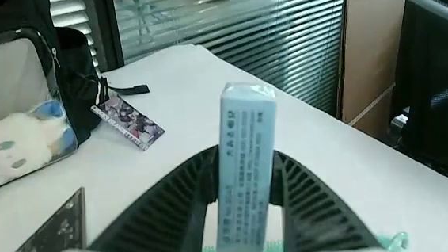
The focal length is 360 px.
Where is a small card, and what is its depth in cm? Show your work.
Pixel: (127, 116)
Opposite edges: (103, 102), (155, 141)
Span in pixels = √((155 − 103)² + (141 − 102)²) = 65 px
Real span ≈ 10.7 cm
Distance = focal length × real span ÷ span in pixels = 360 × 10.7 ÷ 65 = 59.3 cm
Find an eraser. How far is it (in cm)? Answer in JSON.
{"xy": [246, 178], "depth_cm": 12.1}
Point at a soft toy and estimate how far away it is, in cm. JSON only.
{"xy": [28, 135], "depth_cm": 46.8}
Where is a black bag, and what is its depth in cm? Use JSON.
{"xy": [44, 51], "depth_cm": 46.1}
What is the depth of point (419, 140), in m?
0.70
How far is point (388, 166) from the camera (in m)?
0.51
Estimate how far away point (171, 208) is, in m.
0.10
